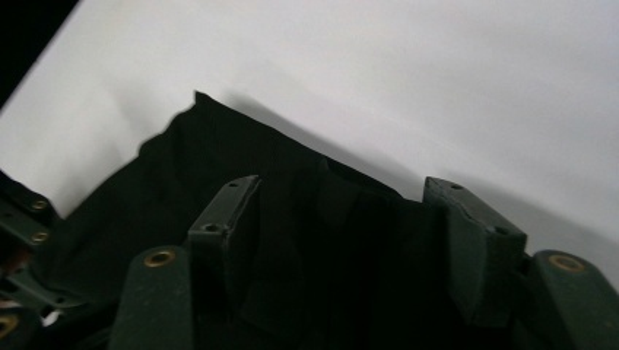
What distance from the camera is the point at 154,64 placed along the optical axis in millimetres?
258

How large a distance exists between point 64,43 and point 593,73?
0.537 meters

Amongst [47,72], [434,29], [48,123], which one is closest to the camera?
[434,29]

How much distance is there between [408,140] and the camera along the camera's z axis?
12.2 cm

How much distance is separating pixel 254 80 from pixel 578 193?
0.154m

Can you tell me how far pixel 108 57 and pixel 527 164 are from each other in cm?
36.6

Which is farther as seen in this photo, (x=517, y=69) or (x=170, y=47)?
(x=170, y=47)

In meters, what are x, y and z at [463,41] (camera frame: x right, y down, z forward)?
(0.060, -0.052, 0.123)

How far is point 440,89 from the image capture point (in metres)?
0.122

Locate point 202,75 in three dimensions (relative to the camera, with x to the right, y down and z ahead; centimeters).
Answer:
(-7.3, -6.8, 21.5)

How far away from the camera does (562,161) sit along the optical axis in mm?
94

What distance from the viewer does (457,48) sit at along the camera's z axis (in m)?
0.123

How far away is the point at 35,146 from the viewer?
347 millimetres

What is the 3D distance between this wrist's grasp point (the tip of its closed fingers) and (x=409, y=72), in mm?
62

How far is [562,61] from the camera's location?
103mm

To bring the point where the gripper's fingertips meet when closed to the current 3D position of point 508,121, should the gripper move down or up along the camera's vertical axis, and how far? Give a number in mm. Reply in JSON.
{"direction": "up", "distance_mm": 24}

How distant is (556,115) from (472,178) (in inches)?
1.23

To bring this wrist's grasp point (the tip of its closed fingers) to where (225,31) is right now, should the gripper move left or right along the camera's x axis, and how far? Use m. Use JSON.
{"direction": "left", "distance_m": 0.066}

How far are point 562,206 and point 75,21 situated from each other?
554 millimetres

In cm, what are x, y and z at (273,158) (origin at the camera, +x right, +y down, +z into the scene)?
(-1.6, -0.8, 14.7)

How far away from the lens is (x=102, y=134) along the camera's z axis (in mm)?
266

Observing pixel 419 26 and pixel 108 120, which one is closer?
pixel 419 26

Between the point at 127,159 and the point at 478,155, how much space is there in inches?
8.87

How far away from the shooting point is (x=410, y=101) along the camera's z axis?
0.127 meters

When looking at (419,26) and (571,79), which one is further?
(419,26)

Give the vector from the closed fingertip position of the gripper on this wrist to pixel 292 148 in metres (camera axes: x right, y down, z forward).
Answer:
(-0.016, -0.019, 0.033)

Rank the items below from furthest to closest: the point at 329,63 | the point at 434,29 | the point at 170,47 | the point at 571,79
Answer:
the point at 170,47 > the point at 329,63 > the point at 434,29 > the point at 571,79
